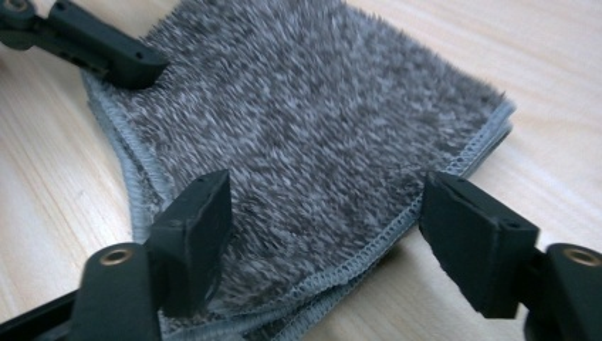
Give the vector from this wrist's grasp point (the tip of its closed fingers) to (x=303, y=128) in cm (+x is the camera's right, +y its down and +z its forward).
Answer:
(-0.8, -2.4, 0.1)

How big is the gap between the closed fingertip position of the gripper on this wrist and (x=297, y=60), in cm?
5.9

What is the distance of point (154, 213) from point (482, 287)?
9.5 centimetres

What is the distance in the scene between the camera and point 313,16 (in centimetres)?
14.1

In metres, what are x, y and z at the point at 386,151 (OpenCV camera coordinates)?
(0.030, -0.007, 0.104)

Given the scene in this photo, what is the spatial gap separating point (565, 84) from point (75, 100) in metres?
0.252

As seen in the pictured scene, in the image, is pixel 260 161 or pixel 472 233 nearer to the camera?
pixel 472 233

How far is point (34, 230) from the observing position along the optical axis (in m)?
0.132

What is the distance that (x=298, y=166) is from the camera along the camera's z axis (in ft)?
0.342

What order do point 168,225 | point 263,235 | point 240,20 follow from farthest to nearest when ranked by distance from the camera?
point 240,20
point 263,235
point 168,225

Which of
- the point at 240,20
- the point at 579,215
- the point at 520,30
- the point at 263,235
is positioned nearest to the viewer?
the point at 263,235

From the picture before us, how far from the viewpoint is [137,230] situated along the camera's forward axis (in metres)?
0.101

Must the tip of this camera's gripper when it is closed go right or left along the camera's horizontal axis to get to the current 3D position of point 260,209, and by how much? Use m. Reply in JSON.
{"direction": "left", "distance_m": 0.021}

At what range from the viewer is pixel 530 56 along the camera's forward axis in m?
0.158

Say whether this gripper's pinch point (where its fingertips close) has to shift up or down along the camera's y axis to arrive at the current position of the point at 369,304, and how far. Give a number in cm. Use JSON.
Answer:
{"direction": "down", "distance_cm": 3.9}

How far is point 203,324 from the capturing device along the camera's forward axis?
0.278ft

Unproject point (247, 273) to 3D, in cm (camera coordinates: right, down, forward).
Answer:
(-1.5, 3.0, 8.9)

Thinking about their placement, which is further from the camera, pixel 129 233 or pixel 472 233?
pixel 129 233

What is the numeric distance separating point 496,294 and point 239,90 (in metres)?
0.109

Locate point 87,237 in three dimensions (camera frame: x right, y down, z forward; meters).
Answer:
(-0.089, 0.028, 0.129)

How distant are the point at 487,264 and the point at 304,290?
0.148ft

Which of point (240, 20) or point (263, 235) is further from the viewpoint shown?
point (240, 20)

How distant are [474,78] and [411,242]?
2.58 inches

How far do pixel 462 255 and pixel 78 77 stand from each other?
0.689ft

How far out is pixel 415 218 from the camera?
0.094m

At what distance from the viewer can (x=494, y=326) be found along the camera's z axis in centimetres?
10.2

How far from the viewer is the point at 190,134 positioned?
116mm
